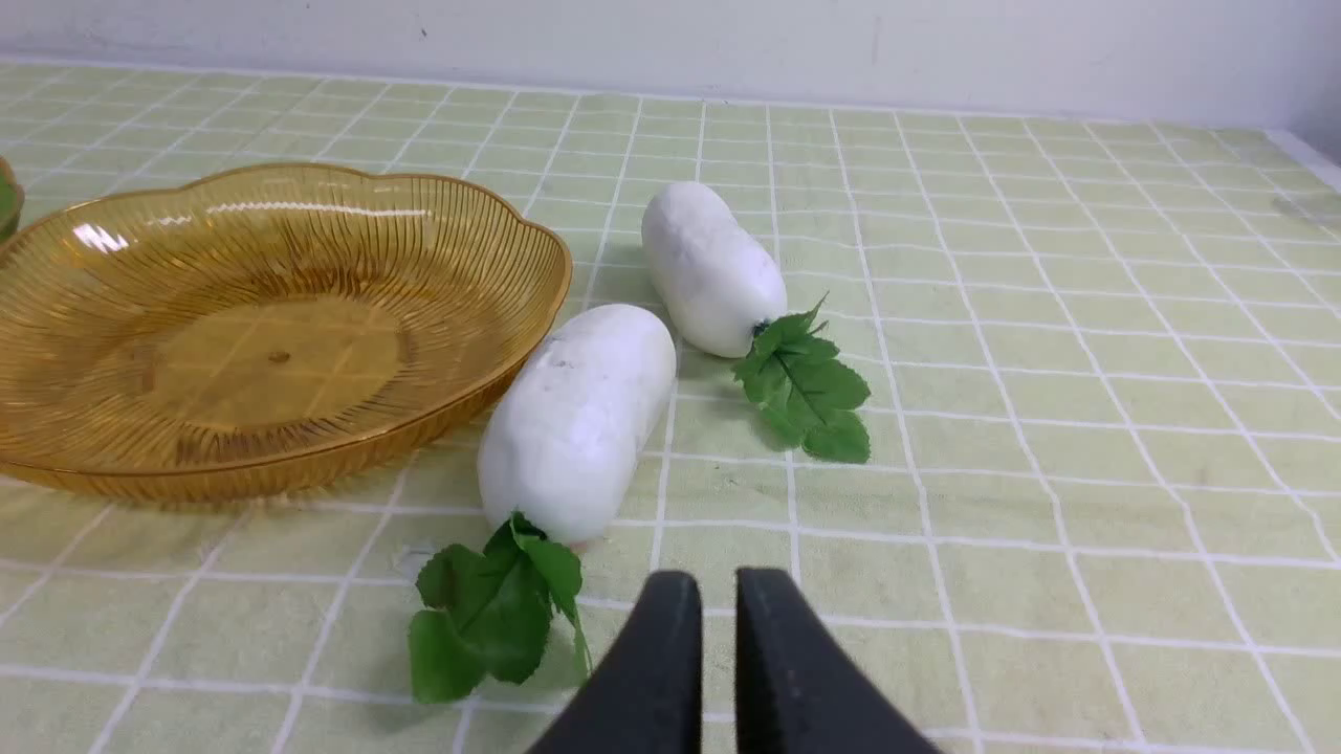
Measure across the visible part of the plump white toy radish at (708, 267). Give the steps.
Real span ≈ 4.7 cm
Edge pixels: (666, 303), (749, 234)
Span in pixels = √((749 - 666)² + (303 - 234)²) = 108 px
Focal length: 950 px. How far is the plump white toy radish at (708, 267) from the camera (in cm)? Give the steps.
Depth = focal length × real span / span in pixels = 950 × 4.7 / 108 = 41.3 cm
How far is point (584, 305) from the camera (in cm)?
46.7
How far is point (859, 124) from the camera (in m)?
0.702
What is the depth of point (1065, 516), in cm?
35.4
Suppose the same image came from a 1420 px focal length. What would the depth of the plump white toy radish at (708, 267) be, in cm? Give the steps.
Depth = focal length × real span / span in pixels = 1420 × 4.7 / 108 = 61.8 cm
